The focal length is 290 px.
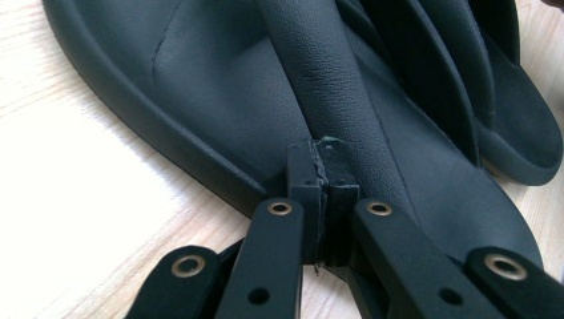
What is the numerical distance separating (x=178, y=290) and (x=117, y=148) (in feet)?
0.263

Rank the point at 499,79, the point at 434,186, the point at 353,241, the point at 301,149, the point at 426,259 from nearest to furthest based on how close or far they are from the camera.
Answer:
the point at 426,259
the point at 353,241
the point at 301,149
the point at 434,186
the point at 499,79

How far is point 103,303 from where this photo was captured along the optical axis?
0.318ft

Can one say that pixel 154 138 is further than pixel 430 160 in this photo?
No

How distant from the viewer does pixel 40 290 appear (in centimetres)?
9.2

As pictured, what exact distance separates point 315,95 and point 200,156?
4.4 cm

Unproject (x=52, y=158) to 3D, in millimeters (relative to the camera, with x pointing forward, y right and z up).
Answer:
(103, -83, 0)

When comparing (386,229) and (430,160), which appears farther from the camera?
(430,160)

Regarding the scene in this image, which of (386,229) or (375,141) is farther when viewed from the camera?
(375,141)

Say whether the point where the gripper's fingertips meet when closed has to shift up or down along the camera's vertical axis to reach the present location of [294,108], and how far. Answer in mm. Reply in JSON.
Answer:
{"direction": "up", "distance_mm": 28}

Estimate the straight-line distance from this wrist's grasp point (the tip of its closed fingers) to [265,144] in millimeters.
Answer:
23

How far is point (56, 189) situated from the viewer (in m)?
0.101

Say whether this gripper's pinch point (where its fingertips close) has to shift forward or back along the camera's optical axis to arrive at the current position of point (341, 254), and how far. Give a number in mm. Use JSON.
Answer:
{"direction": "back", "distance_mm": 25}

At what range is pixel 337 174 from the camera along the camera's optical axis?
8.5cm

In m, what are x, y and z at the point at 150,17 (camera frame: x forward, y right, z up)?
(0.115, -0.053, 0.057)

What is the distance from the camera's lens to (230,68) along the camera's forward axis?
133mm

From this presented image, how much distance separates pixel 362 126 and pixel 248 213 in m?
0.052

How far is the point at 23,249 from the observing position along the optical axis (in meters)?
0.093

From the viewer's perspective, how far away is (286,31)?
0.092 metres

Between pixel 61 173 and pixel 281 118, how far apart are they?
0.292ft

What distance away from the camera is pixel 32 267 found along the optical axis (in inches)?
3.65

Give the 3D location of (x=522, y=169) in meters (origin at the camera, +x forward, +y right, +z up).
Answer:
(0.204, 0.171, -0.007)

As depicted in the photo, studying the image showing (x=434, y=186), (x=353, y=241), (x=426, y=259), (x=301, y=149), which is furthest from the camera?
(x=434, y=186)

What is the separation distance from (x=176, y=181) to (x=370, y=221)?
81 mm

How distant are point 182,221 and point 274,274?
72mm

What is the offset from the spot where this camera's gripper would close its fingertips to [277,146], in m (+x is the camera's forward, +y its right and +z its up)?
(0.016, -0.012, 0.008)

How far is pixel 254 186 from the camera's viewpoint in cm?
10.0
